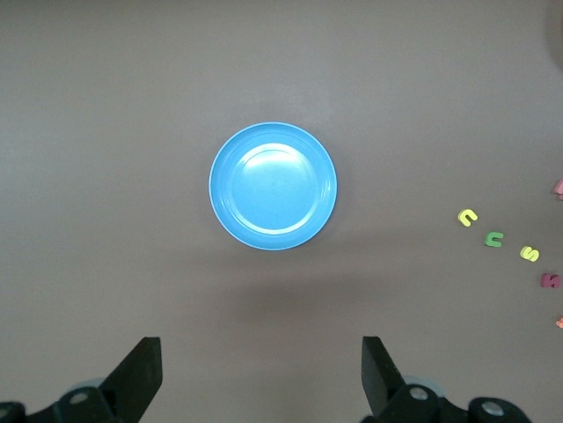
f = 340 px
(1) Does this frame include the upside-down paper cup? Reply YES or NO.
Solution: NO
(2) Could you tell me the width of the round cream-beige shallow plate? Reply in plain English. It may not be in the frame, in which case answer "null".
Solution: null
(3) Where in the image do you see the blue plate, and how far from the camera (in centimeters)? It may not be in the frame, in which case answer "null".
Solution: 274,185, 54.2 cm
